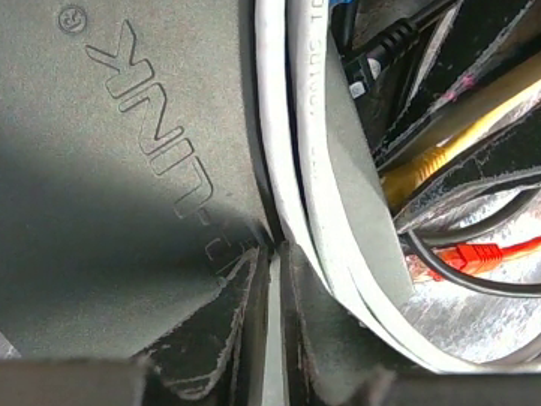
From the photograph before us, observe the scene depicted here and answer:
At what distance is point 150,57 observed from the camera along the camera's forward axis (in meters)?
0.123

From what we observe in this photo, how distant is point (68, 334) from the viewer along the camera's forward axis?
0.135m

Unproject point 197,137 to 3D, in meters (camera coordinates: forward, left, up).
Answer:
(0.133, 0.017, 0.015)

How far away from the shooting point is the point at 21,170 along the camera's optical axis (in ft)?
0.395

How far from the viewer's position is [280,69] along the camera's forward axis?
128mm

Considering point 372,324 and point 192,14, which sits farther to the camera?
point 372,324

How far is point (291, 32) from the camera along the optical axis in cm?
12.7

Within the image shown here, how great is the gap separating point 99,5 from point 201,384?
0.081 metres

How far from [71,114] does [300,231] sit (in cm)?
6.0

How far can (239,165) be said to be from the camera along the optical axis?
0.459 ft

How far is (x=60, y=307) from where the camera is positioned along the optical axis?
132 mm

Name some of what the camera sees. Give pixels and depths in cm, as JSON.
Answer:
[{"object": "switch", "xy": [14, 93], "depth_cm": 11.6}]

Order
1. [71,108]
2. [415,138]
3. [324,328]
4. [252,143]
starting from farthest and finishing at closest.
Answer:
[415,138], [252,143], [71,108], [324,328]

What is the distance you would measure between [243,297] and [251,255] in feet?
0.097

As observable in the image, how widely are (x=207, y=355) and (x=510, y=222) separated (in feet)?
0.662

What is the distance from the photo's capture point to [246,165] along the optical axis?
141 millimetres

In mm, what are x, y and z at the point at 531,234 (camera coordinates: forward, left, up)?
(261, -117, -14)

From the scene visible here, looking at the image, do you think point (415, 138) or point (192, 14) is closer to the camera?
point (192, 14)
